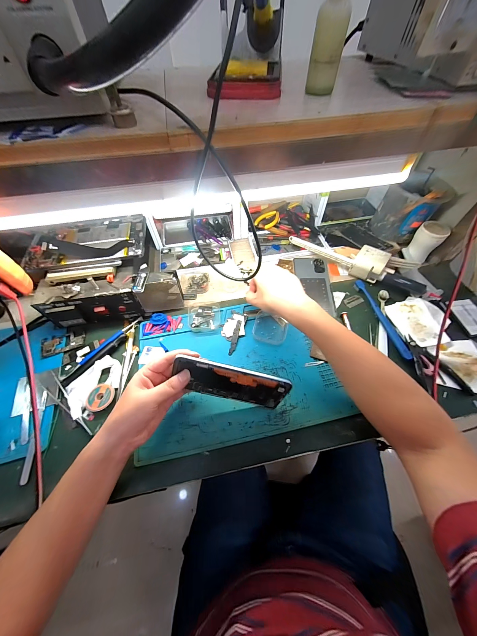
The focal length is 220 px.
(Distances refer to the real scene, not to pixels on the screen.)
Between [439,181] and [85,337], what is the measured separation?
0.842 meters

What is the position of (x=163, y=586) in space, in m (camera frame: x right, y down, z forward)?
(-0.259, 0.931, 0.773)

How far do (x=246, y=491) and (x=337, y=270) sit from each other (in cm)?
52.3

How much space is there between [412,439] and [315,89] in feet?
1.457

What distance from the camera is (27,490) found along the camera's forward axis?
305 mm

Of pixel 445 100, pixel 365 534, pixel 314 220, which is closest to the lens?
pixel 445 100

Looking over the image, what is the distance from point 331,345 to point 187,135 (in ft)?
0.974

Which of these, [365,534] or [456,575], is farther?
[365,534]

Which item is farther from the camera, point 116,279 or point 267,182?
point 116,279

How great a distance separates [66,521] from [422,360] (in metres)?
0.543

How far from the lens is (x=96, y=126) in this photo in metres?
0.235

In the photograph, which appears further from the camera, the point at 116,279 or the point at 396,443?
the point at 116,279

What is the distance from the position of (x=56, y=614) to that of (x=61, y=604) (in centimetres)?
2.4

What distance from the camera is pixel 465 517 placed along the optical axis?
20.2cm

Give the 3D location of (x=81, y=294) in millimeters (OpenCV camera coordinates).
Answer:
(-273, -41, 390)

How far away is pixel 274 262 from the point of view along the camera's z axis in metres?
0.527

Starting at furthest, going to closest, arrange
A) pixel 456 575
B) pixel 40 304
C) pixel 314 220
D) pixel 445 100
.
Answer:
1. pixel 314 220
2. pixel 40 304
3. pixel 445 100
4. pixel 456 575

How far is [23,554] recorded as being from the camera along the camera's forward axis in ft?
0.760

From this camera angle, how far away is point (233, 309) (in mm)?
464

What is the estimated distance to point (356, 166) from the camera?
0.964ft

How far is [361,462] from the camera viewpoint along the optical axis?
20.63 inches

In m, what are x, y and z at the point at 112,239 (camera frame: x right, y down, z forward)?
(-0.242, -0.150, 0.429)

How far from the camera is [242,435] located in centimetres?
33.6
